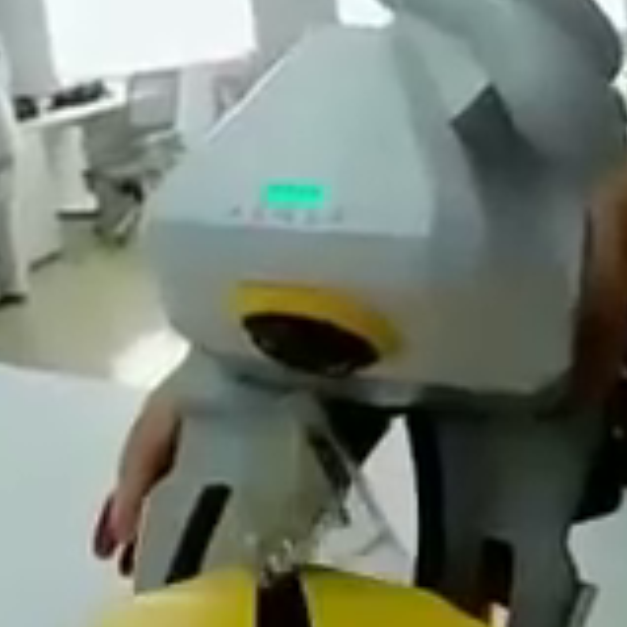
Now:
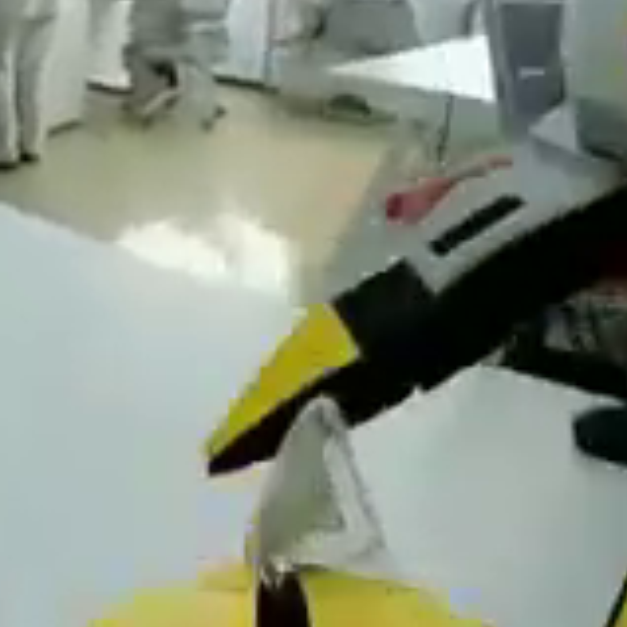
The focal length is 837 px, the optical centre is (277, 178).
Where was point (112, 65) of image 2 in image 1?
[76, 191]
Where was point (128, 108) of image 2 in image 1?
[100, 231]
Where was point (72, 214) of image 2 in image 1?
[66, 356]
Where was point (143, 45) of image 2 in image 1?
[103, 167]
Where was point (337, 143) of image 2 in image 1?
hidden
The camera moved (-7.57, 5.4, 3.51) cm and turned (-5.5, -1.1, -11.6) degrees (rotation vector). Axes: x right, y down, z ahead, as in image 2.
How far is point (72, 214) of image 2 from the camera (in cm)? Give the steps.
In image 1: (66, 356)
Lens distortion: too large to triangulate
Estimated depth ≈ 319.5 cm
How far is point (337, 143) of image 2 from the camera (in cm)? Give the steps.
In image 1: hidden, so can't triangulate
Estimated depth ≈ 449.4 cm
